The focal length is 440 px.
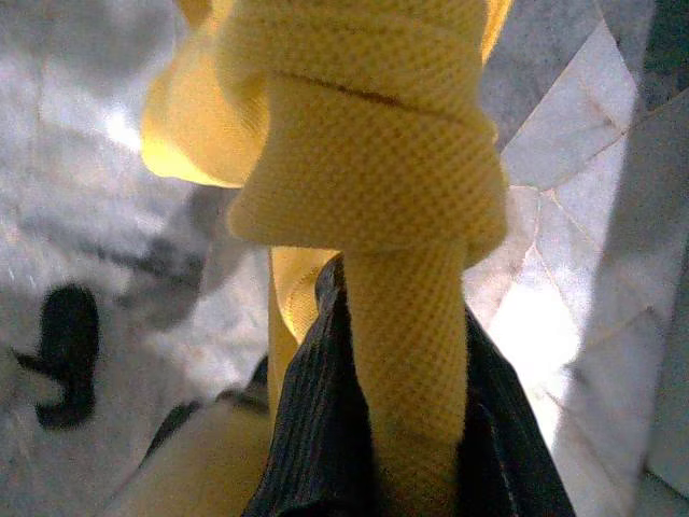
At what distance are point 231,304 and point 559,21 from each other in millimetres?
666

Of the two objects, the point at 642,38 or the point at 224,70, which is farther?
the point at 642,38

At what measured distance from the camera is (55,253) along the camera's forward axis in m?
0.618

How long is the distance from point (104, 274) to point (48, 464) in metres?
0.272

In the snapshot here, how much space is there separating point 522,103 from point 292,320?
2.223ft

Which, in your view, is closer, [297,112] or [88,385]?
[297,112]

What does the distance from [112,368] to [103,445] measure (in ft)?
0.352

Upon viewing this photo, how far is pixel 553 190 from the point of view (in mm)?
684

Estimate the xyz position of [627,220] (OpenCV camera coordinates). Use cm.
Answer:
(45.2, -5.4, 69.5)

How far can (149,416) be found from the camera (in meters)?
0.622

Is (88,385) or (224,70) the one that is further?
(88,385)

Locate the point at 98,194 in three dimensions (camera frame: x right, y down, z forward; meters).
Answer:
(-0.349, -0.085, 0.621)

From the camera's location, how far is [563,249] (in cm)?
69.1

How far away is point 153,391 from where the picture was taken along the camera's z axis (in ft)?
2.044

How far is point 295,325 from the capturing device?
0.118m

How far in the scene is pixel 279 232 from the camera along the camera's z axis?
6.1cm

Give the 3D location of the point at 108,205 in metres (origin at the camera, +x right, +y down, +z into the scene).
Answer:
(-0.336, -0.070, 0.622)

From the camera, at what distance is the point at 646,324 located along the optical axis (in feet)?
2.283

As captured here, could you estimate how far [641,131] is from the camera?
0.693m

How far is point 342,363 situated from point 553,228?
0.707 m

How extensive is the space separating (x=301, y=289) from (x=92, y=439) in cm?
65.7
